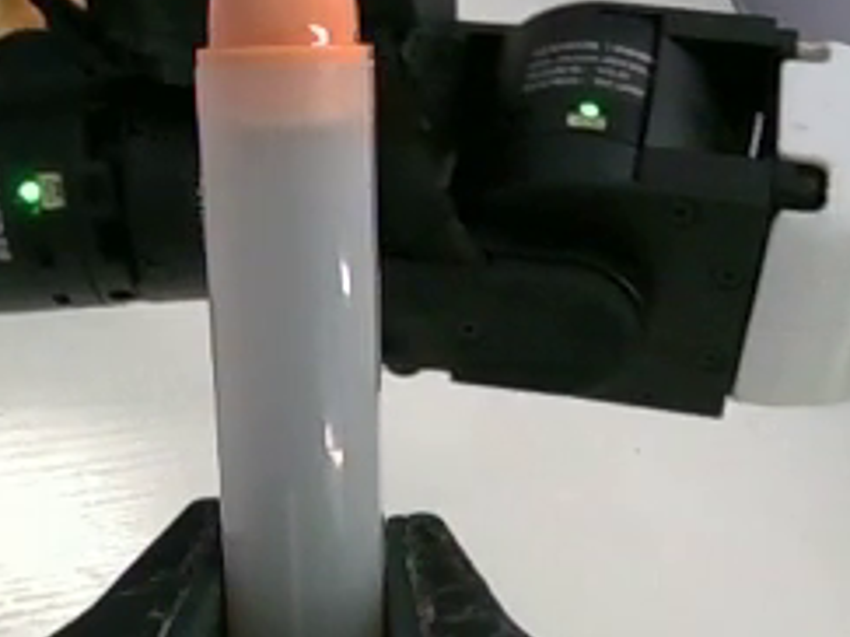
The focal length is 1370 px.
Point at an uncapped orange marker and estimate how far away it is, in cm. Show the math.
Pixel: (292, 295)
Endpoints: (215, 330), (379, 324)
Size in the image = sqrt((379 - 215)**2 + (330 - 324)**2) = 164 px
Actual size ~ 1.3 cm
Depth = focal length * actual size / size in the image = 1370 * 1.3 / 164 = 10.9 cm
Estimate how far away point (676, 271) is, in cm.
25.9
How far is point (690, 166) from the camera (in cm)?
25.4
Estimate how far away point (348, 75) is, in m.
0.105
